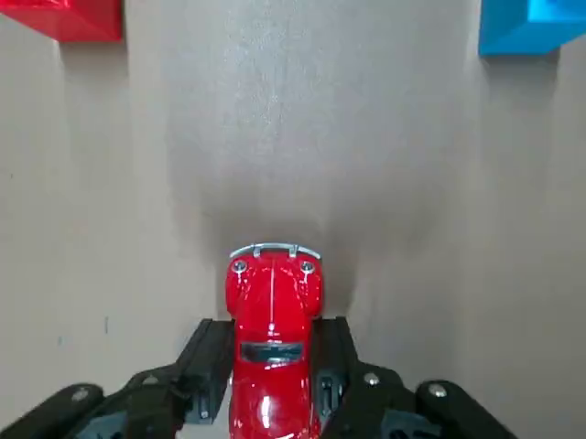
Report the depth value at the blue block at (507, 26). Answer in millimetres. 143 millimeters
